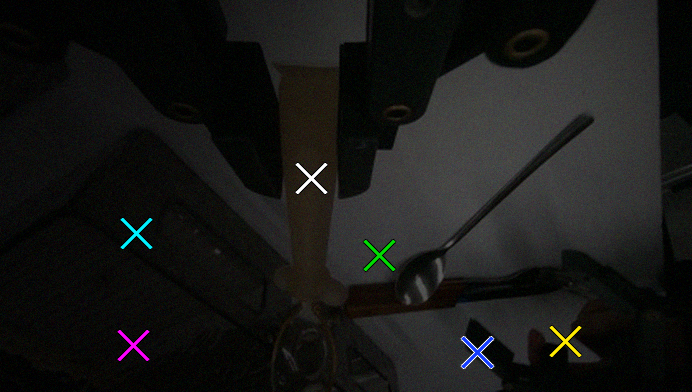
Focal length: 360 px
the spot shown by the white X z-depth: 8.7 cm.
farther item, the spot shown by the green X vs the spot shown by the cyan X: The spot shown by the green X.
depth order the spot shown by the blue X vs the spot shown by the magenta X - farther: The spot shown by the magenta X.
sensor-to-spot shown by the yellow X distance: 38.0 cm.
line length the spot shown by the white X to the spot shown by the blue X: 23.1 cm.
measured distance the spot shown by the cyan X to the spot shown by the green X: 17.2 cm.
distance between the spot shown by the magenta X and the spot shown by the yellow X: 43.7 cm.
